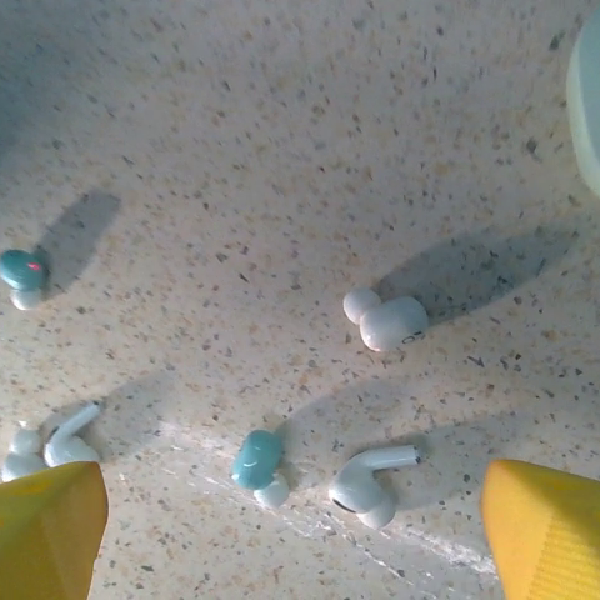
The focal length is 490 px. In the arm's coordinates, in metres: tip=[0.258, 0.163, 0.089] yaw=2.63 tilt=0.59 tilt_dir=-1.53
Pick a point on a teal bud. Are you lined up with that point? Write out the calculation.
Teal bud: at (259, 463)
Where the gripper would land: (369, 414)
Offset right in the picture ≈ -0.035 m
Offset up in the picture ≈ -0.016 m
Picture right, in the arm's axes = (cos(yaw), sin(yaw)) = (cos(2.63), sin(2.63)) = (-0.872, 0.490)
Picture up, in the arm's axes = (-sin(yaw), cos(yaw)) = (-0.490, -0.872)
Move = offset right * picture right + offset up * picture up = -0.035 * (-0.872, 0.490) + (-0.016) * (-0.490, -0.872) = (0.038, -0.003) m
Target = tip + move = (0.258, 0.163) + (0.038, -0.003) = (0.296, 0.160) m
Distance to move = sqrt(0.038^2 + (-0.003)^2) = 0.038 m
Lined up (within 0.02 m)? 0.038 >= 0.02, so no
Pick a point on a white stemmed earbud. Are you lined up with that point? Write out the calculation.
White stemmed earbud: at (371, 481)
Where the gripper would land: (369, 414)
Offset right in the picture ≈ 0.002 m
Offset up in the picture ≈ -0.020 m
Picture right, in the arm's axes = (cos(yaw), sin(yaw)) = (cos(2.63), sin(2.63)) = (-0.872, 0.490)
Picture up, in the arm's axes = (-sin(yaw), cos(yaw)) = (-0.490, -0.872)
Move = offset right * picture right + offset up * picture up = 0.002 * (-0.872, 0.490) + (-0.020) * (-0.490, -0.872) = (0.008, 0.018) m
Target = tip + move = (0.258, 0.163) + (0.008, 0.018) = (0.266, 0.181) m
Distance to move = sqrt(0.008^2 + 0.018^2) = 0.01970 m
Lined up (within 0.02 m)? 0.01970 < 0.02, so yes
